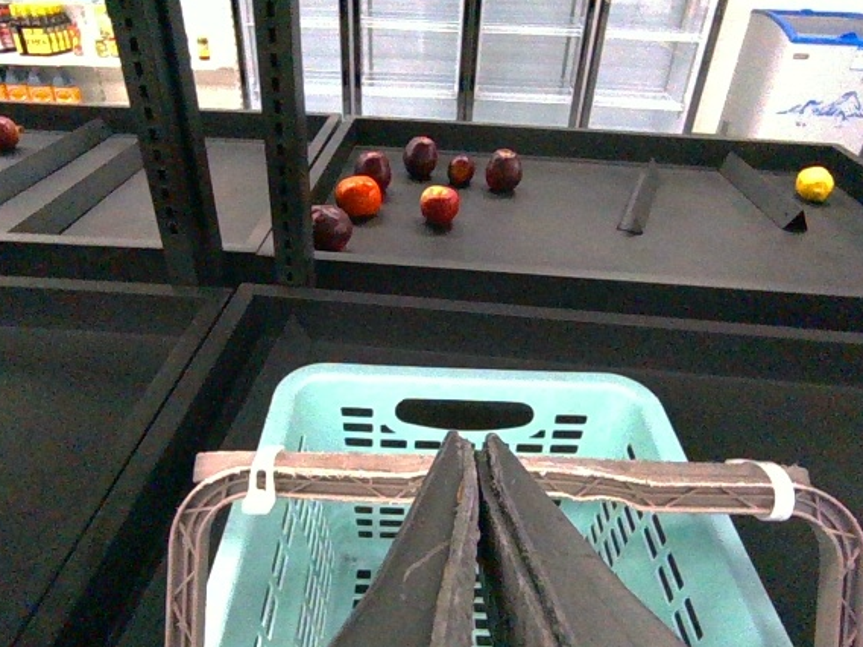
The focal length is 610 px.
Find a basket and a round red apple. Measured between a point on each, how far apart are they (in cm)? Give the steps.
Basket: at (292, 568), depth ≈ 39.5 cm
Round red apple: at (438, 201), depth ≈ 115.8 cm
Offset across the image ≈ 40.9 cm
Depth offset = 115.8 - 39.5 = 76.3 cm
Total distance = √(offset across the image² + depth offset²) = √(40.9² + 76.3²) = 86.6 cm
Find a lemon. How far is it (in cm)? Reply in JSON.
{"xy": [816, 184], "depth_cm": 128.7}
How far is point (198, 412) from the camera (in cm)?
62.7
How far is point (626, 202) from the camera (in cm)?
129.4
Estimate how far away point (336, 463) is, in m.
0.239
